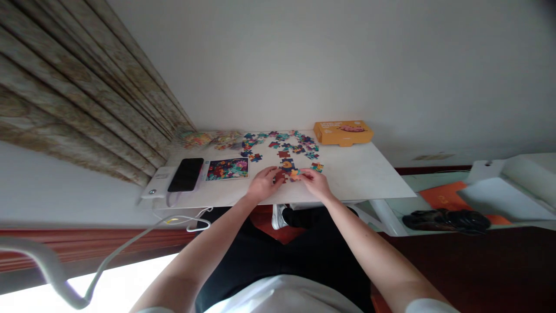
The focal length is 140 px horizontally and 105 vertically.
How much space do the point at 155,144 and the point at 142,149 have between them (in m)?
0.08

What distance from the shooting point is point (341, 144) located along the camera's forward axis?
603 millimetres

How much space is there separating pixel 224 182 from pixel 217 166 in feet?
0.33

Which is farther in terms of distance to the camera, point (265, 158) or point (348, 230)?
point (265, 158)

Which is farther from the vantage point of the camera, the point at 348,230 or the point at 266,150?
the point at 266,150

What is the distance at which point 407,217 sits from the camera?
0.63 m

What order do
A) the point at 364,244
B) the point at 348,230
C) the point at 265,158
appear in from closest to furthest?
the point at 364,244 → the point at 348,230 → the point at 265,158

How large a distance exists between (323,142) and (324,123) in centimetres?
14.2

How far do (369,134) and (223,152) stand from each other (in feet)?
2.14

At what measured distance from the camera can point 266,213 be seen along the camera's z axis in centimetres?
107.8

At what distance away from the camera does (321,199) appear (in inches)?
15.24

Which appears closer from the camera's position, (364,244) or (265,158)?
(364,244)

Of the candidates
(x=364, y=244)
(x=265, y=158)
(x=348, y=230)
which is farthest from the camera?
(x=265, y=158)

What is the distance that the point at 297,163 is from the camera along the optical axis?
1.778 ft

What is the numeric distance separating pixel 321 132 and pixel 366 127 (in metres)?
0.21

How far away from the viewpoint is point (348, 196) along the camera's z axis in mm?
434

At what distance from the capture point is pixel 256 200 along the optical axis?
0.38 meters

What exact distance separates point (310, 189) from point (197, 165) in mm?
409

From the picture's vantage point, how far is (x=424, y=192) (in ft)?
2.34

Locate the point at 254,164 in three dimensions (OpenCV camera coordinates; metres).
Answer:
(-0.084, 0.041, 0.543)

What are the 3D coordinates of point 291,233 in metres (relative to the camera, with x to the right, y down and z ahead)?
(0.101, 0.650, 0.869)

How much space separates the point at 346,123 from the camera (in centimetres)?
64.5

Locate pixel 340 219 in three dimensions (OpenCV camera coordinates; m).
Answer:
(0.163, 0.208, 0.341)
